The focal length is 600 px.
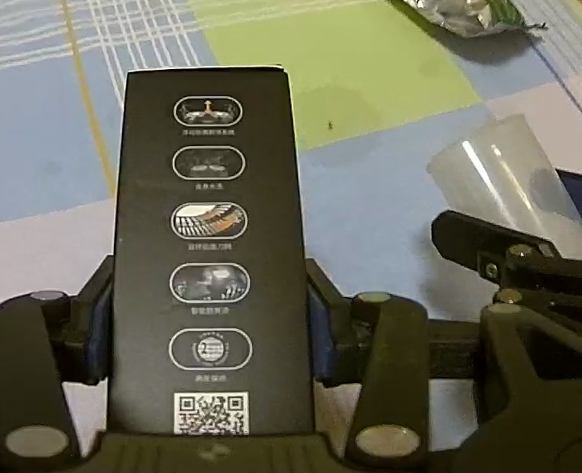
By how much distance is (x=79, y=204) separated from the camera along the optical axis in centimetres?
26.9

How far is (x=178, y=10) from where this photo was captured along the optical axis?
0.339 metres

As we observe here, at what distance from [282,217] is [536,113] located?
11.11 inches

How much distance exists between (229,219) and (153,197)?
18 mm

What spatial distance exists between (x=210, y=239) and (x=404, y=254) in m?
0.178

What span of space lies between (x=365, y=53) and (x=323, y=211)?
117mm

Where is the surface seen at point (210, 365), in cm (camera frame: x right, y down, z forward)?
(-1.6, 2.7, 12.0)

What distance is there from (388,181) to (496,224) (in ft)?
0.372

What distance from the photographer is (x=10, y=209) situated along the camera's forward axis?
0.261 m

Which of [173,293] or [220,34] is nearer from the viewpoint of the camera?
[173,293]

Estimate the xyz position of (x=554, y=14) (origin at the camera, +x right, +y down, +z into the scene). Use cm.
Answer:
(21.1, -16.2, 41.4)

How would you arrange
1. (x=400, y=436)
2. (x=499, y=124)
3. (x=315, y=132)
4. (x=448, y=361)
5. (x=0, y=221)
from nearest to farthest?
(x=400, y=436) < (x=448, y=361) < (x=499, y=124) < (x=0, y=221) < (x=315, y=132)

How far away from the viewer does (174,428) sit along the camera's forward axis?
11.4cm

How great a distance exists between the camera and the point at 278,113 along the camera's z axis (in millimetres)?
147

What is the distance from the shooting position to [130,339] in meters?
0.120

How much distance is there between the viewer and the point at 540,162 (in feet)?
0.737

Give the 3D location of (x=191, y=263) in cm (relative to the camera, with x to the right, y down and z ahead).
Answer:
(-2.1, 0.6, 12.8)

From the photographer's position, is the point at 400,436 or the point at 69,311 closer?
the point at 400,436

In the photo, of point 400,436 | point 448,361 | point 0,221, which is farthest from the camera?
point 0,221

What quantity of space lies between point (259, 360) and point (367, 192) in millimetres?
194

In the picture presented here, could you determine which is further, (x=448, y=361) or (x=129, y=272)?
(x=129, y=272)

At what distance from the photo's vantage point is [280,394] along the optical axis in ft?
0.395

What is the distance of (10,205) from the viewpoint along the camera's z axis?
0.856 feet
